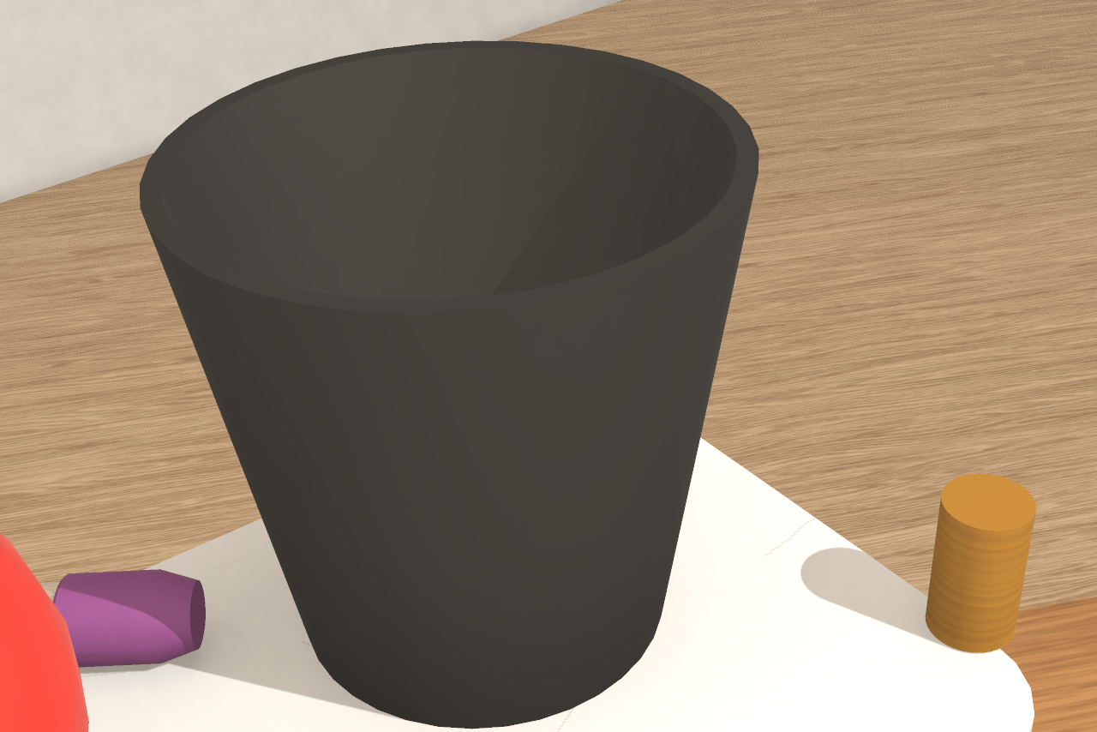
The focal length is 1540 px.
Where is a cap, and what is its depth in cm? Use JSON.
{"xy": [980, 561], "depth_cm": 23.6}
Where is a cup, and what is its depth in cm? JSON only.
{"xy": [468, 425], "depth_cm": 19.3}
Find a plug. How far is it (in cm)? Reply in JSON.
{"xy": [130, 615], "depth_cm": 24.2}
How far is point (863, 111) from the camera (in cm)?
333.6
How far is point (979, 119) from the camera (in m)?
3.28
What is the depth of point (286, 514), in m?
0.22
